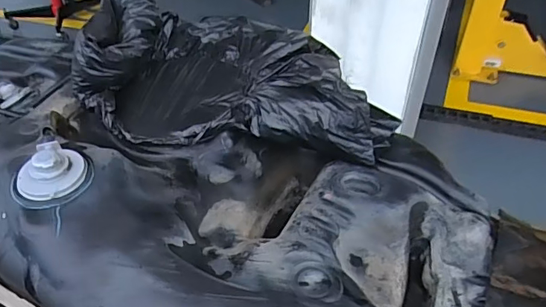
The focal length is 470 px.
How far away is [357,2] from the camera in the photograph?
1564mm

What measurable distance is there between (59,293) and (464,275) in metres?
0.409

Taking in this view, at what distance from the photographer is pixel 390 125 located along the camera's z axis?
2.101 feet

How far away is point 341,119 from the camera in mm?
553

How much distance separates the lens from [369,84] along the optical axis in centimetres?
164.2

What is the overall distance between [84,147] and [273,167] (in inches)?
9.30

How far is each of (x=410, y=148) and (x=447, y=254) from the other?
17.4 cm

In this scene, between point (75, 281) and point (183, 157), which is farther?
point (183, 157)

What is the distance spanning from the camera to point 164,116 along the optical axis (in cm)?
56.1

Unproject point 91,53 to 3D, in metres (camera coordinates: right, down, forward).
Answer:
(-0.212, -0.116, 0.533)

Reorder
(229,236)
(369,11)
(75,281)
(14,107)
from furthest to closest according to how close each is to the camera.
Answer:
(369,11) → (14,107) → (229,236) → (75,281)

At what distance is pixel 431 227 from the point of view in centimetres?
57.0

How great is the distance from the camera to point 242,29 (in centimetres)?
69.6

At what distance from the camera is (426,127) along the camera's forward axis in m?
2.665

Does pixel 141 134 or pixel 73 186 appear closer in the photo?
pixel 73 186

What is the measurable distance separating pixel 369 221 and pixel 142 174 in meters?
0.260

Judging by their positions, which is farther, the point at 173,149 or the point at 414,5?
the point at 414,5

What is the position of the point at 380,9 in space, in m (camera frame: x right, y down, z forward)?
(0.336, -0.455, 1.579)

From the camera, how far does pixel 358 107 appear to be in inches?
21.72

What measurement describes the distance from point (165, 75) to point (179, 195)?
0.678ft

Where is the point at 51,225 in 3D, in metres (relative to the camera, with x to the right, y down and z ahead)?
(-0.199, 0.065, 0.399)

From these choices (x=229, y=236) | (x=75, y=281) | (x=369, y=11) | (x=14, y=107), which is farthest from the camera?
(x=369, y=11)

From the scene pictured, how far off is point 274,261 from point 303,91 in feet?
0.650
